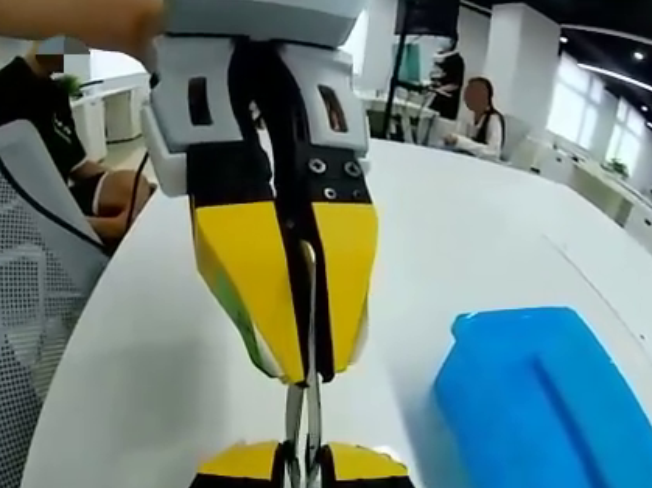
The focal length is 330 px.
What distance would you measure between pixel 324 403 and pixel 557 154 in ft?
11.25

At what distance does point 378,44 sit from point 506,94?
1727 mm

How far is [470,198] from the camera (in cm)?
52.5

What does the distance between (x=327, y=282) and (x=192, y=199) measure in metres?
0.04

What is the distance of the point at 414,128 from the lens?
7.331 ft

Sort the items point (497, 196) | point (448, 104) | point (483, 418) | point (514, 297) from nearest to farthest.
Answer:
point (483, 418) → point (514, 297) → point (497, 196) → point (448, 104)

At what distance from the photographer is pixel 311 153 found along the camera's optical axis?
0.327ft

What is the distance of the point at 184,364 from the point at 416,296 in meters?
0.19

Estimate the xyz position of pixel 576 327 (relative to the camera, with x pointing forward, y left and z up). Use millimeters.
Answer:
(182, -182, -50)

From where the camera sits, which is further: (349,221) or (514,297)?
(514,297)

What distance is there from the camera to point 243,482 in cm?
6.7

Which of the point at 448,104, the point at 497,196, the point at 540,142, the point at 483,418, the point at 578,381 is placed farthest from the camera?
the point at 540,142

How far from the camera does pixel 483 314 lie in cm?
17.1

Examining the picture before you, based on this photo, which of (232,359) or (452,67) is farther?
(452,67)

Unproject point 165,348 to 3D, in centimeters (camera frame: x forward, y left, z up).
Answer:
(18.1, 10.0, -6.3)

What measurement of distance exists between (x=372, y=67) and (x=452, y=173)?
3.99 meters

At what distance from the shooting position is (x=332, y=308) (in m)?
0.08

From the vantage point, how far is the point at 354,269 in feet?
0.29

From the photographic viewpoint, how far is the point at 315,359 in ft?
0.27

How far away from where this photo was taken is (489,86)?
5.967ft

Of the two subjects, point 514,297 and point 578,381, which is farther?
point 514,297

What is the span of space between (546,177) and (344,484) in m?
3.56

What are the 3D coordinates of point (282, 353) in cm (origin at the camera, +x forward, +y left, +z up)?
(7.5, 1.0, -2.6)
